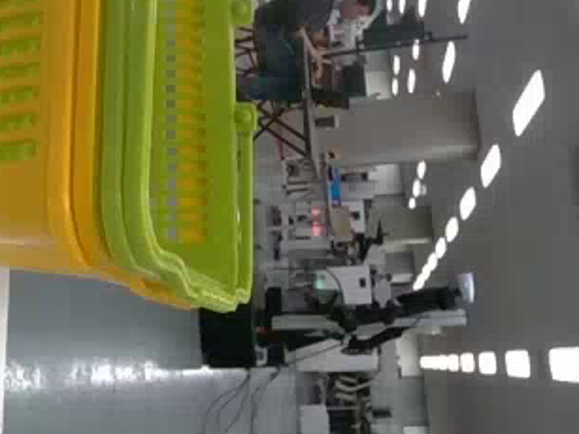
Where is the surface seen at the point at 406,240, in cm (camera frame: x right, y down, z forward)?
(127.1, 24.5, 853.0)

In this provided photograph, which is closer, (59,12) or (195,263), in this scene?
(59,12)

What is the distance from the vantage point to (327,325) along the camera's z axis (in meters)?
4.568

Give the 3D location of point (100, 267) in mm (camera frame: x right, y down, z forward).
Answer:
(-75, 20, 291)

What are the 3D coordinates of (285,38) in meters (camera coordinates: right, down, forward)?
(-0.027, -1.177, 4.847)

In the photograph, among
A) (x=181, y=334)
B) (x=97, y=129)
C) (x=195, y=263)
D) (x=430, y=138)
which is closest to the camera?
(x=97, y=129)

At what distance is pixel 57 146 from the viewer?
0.278 metres

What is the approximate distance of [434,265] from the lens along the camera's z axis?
8.686 metres

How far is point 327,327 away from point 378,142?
3578mm

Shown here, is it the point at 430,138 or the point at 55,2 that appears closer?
the point at 55,2

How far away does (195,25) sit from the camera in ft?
1.789

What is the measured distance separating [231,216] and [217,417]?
4.508 m

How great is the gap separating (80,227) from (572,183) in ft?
19.930

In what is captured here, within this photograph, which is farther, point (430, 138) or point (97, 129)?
point (430, 138)

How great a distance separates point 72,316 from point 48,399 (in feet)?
1.055

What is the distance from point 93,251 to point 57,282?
2257 millimetres

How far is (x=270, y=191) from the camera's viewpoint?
7076 mm

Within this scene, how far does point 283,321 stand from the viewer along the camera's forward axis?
4.637 meters

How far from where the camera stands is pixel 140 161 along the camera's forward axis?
10.82 inches

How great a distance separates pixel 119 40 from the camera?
0.932ft

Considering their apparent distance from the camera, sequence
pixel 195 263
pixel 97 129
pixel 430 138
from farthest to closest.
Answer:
1. pixel 430 138
2. pixel 195 263
3. pixel 97 129

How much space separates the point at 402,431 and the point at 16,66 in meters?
8.819

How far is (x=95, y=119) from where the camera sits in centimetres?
28.2
